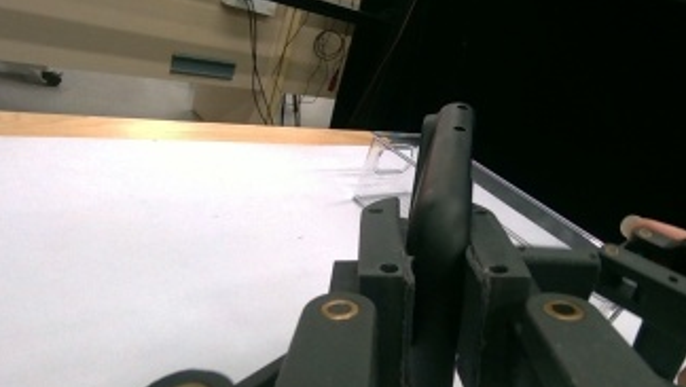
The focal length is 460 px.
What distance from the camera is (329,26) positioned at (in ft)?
5.659

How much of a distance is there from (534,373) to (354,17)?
1.466 metres

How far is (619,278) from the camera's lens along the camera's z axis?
0.167m

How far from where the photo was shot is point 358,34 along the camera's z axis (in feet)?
5.221

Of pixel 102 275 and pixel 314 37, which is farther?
pixel 314 37

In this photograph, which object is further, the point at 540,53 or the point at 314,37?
the point at 314,37

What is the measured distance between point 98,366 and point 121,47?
136.8 centimetres

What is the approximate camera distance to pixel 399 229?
107 millimetres

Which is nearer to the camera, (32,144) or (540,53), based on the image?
(32,144)

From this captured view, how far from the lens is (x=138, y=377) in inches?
8.89

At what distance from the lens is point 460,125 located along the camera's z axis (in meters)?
0.143

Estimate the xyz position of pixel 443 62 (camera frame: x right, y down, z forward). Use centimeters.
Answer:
(32.9, -42.6, 148.9)

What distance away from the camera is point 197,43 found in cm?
149.9

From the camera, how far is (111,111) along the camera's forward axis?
194.7cm

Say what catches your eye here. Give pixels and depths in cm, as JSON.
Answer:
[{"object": "thin case", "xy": [441, 220], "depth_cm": 9.1}]

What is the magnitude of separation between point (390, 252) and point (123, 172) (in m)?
0.353

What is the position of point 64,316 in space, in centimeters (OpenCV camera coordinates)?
(-14.3, 6.4, 24.6)

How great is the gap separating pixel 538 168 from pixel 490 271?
1.265 m
